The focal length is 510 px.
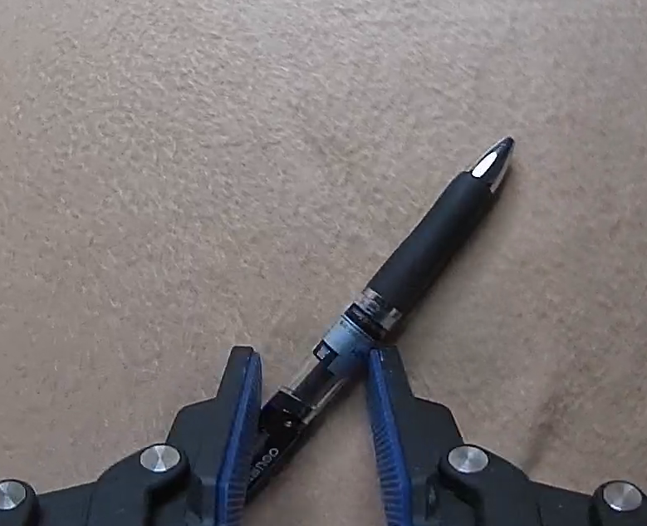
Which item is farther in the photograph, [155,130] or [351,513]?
[155,130]

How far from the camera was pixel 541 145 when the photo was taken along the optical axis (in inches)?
5.19

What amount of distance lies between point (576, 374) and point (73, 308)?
5.85 inches

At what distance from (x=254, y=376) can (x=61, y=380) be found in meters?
0.076

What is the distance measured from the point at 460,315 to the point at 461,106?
2.30 inches

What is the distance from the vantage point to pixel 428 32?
14.2 cm

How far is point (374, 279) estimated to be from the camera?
127mm

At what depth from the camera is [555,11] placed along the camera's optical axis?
13.6 centimetres

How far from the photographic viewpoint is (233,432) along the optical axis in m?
0.092

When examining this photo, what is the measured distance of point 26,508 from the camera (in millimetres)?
66

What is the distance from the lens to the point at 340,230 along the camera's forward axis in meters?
0.138

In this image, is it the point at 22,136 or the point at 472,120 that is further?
the point at 22,136

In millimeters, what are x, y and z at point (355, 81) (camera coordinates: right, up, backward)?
(10, 53, -143)

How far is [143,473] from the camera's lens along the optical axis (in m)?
0.076

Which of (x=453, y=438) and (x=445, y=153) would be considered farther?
(x=445, y=153)

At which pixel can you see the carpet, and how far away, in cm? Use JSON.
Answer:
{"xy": [311, 27], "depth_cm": 14.9}

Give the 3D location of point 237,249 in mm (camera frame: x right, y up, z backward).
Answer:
(-24, 4, -142)

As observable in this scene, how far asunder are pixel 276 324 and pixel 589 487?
9.8cm
